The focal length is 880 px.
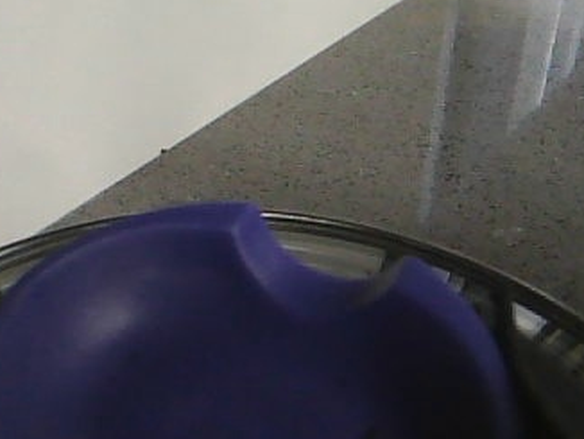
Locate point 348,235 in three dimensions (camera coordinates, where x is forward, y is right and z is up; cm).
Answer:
(20.3, 1.3, -0.3)

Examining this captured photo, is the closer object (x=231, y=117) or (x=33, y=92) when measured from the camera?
(x=33, y=92)

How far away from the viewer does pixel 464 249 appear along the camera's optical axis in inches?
16.99

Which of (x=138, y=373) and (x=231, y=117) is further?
(x=231, y=117)

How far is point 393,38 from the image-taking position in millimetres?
603

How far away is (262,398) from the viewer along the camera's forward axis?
10.7 cm

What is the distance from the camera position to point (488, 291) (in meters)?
0.20

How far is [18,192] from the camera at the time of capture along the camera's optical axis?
1.302 ft

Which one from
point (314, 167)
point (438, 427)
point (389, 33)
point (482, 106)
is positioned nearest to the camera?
point (438, 427)

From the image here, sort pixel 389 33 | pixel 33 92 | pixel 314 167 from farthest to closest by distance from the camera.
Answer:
pixel 389 33, pixel 314 167, pixel 33 92

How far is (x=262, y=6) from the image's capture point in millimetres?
502

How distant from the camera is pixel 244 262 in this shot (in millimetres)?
115

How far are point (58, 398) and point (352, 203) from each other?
1.172ft

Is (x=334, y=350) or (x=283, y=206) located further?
(x=283, y=206)

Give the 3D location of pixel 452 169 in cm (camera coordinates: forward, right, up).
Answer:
(48.4, 8.6, 2.7)

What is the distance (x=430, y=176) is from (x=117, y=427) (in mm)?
389

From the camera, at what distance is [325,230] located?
20.7 centimetres

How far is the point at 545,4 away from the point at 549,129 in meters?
0.18

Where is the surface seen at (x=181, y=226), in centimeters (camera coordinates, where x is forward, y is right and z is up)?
(11.6, -1.4, -0.1)

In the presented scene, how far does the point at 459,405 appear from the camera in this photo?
10.3cm

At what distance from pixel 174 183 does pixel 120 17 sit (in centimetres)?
9.5

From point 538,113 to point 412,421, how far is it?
1.495 ft
